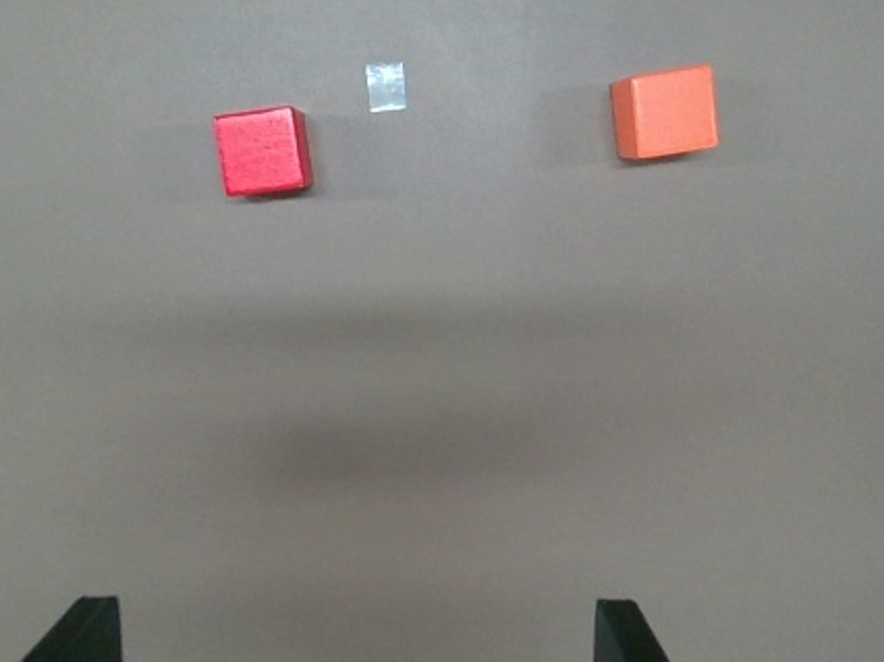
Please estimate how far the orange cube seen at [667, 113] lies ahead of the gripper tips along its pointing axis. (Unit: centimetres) around 33.4 centimetres
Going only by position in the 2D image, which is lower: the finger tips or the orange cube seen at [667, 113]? the finger tips
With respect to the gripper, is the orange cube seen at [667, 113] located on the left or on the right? right
